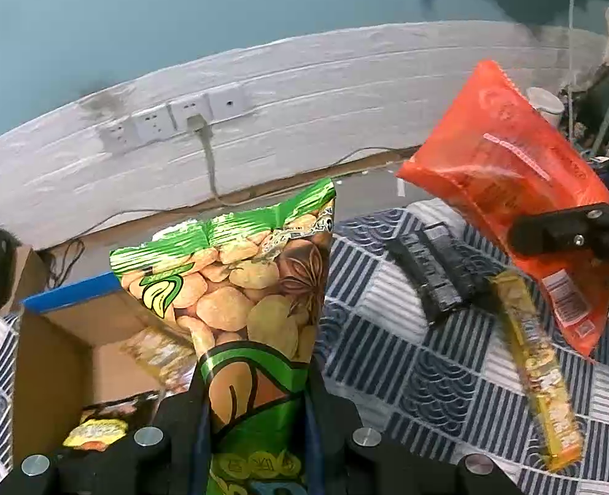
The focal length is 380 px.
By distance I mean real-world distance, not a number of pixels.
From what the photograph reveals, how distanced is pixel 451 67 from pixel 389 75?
18.9 centimetres

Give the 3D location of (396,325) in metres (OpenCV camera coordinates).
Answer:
(0.093, 0.076, 0.363)

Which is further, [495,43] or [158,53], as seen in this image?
[495,43]

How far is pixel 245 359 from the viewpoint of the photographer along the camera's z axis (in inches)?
3.59

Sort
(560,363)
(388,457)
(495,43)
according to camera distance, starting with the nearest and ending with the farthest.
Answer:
1. (388,457)
2. (560,363)
3. (495,43)

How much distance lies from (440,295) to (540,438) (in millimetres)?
182

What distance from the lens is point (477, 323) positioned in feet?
1.217

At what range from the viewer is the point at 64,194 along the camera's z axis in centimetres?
80.3

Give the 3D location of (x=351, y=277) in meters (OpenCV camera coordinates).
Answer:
(0.049, 0.031, 0.393)

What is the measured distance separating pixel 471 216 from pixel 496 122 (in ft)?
0.155

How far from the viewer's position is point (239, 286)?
3.97 inches

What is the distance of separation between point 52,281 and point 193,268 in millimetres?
1020

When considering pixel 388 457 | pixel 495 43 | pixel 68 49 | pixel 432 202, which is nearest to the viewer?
pixel 388 457

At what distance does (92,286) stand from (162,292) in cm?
24.2

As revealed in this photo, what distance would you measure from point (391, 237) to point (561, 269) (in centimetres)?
25.7

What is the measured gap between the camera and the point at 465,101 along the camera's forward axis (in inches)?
6.48

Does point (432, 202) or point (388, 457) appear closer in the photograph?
point (388, 457)

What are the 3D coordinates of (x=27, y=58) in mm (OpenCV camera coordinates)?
(-527, -392, 526)

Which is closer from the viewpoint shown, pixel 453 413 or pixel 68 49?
pixel 453 413

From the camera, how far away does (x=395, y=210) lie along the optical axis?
0.436m

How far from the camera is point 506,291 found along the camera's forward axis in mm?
365

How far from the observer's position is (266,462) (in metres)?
0.089

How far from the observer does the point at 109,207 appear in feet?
2.910
